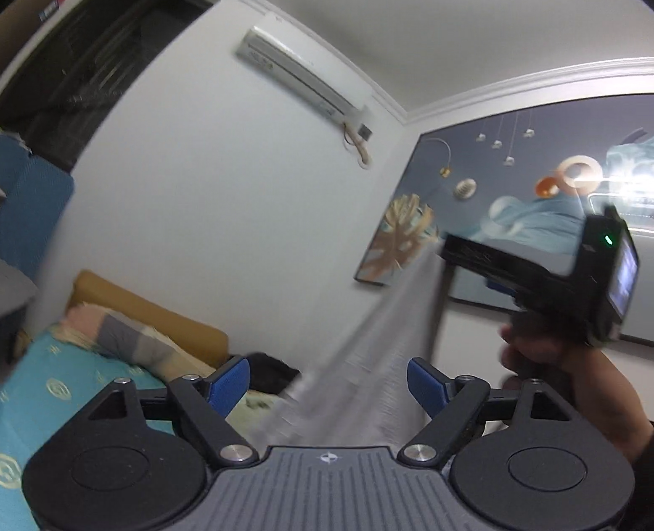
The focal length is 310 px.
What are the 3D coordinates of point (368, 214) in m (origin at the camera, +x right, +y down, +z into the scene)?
(0.244, -0.302, 1.829)

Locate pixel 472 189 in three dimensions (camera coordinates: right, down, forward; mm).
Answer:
(618, -332, 1210)

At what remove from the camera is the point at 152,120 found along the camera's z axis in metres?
1.330

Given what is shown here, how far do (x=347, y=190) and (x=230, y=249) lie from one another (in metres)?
0.782

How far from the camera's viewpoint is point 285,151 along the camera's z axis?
1.681 metres

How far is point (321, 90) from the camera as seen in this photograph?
1610mm

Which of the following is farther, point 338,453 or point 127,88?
point 127,88

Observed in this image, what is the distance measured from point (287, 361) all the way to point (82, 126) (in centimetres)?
182.0

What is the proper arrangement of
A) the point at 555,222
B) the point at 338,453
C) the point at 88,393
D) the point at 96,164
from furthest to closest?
the point at 96,164, the point at 555,222, the point at 88,393, the point at 338,453

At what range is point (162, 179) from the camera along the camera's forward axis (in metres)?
1.394

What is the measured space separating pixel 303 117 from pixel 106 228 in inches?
49.28

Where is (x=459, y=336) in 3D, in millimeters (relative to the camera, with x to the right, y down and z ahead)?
(446, 234, 971)

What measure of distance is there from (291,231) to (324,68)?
0.968 meters

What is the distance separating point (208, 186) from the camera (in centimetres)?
151.0

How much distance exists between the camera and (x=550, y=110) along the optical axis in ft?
3.292

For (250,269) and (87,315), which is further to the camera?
(250,269)

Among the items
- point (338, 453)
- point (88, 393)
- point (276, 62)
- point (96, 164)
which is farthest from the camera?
point (276, 62)

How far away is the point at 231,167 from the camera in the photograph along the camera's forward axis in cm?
155.6

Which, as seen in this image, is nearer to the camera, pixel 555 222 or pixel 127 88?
pixel 555 222

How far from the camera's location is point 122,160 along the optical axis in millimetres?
1285

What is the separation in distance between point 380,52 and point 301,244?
1304 mm

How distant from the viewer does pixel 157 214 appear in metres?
1.400

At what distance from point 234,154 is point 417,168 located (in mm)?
982
